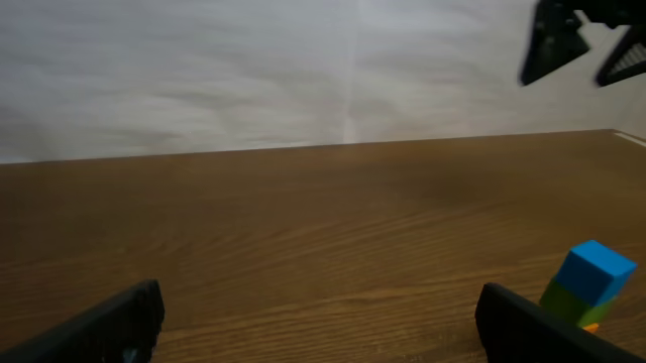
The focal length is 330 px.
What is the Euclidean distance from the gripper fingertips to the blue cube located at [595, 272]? Approximately 0.210 m.
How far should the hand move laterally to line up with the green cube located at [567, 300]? Right 0.171 m.
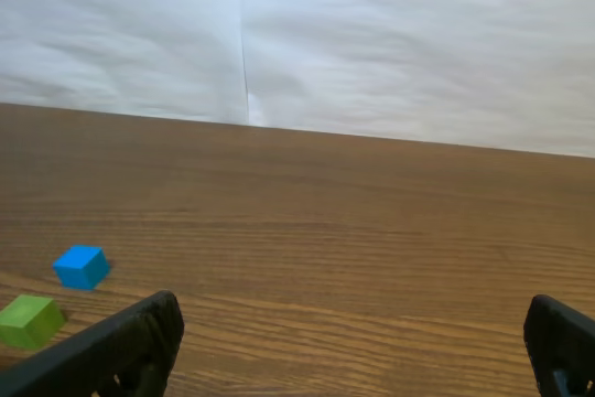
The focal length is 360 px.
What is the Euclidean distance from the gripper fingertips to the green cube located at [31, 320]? Approximately 0.280 m.
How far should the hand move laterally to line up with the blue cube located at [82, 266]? Left 0.229 m.
